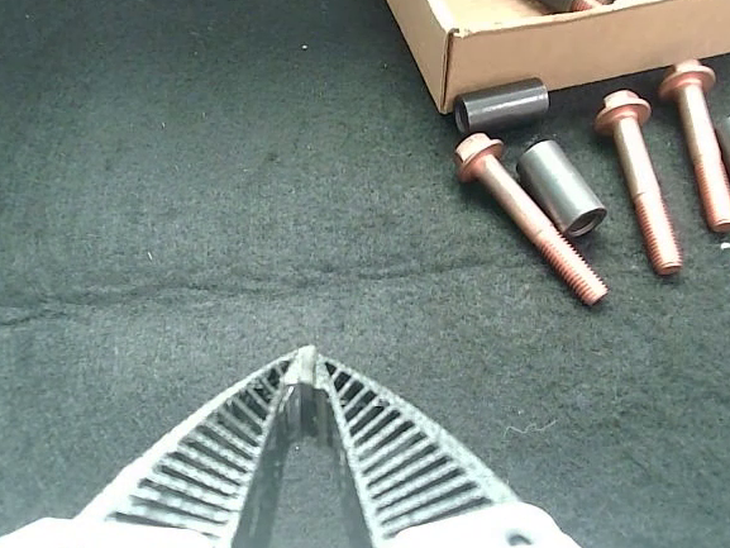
If you measured straight from the spot at [389, 476] to the spot at [631, 387] with a ruler, what would you get? (in centimetres) Roughly is fine. Answer in JSON.
Answer:
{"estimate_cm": 12}
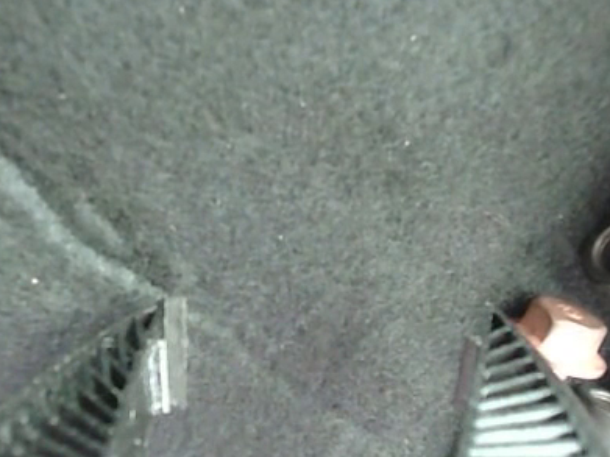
If you measured straight from the spot at [242, 356] to the spot at [551, 94] with a ruler, what would you get? (in centimetres) Roughly is fine. Answer in JSON.
Answer:
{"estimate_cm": 8}
